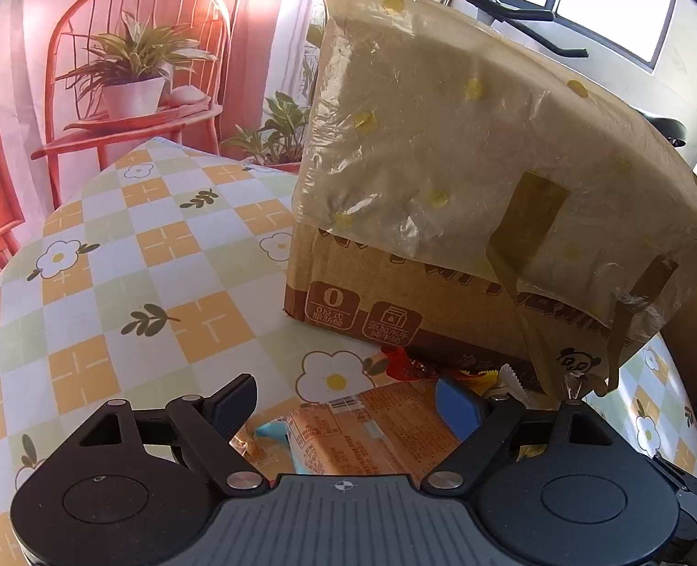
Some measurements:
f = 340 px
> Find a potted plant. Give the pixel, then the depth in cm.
(127,87), 50.2 cm
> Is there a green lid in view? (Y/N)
N
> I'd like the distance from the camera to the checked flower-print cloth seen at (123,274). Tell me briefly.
Estimated at 25.5 cm.
